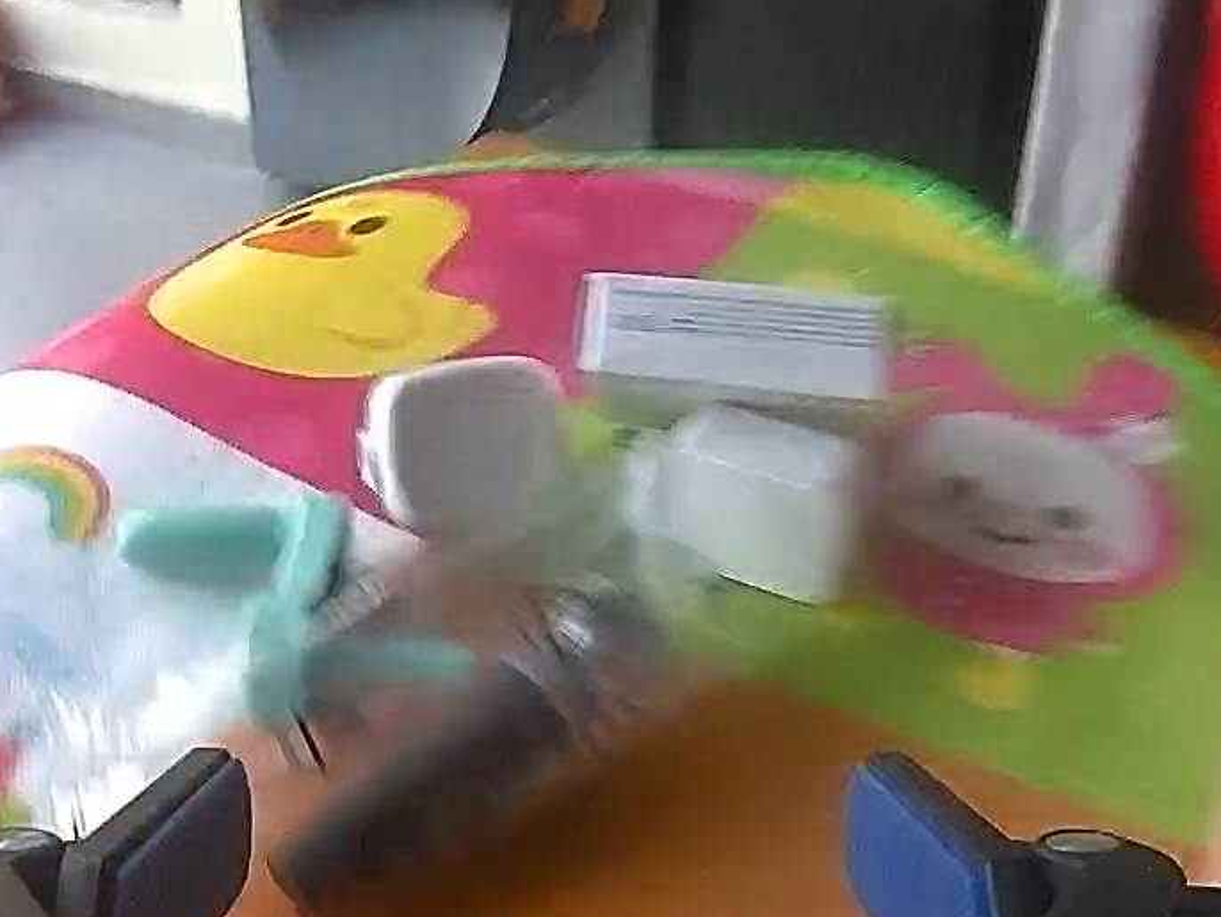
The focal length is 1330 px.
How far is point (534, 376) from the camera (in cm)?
31.0
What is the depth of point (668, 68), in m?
1.300
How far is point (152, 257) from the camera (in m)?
1.574
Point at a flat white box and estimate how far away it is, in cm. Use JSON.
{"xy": [734, 335], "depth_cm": 29.2}
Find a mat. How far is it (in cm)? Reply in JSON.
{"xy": [1063, 682], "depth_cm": 28.4}
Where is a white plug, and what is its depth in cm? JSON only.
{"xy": [467, 442], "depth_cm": 30.5}
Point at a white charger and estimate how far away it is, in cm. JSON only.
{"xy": [752, 504], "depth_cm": 29.3}
